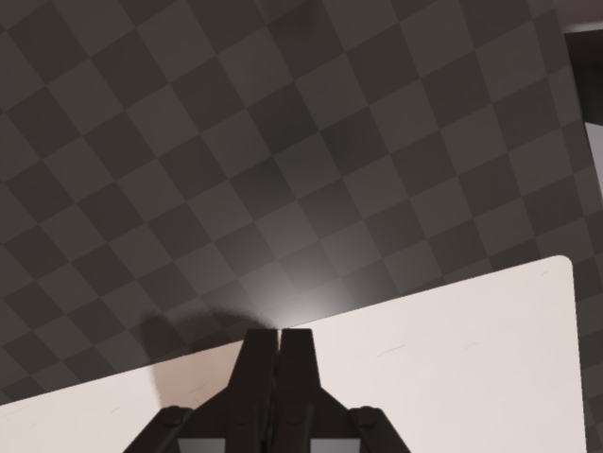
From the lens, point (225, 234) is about 8.0 inches away.
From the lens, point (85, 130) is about 7.2 inches away.
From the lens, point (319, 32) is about 6.6 inches away.
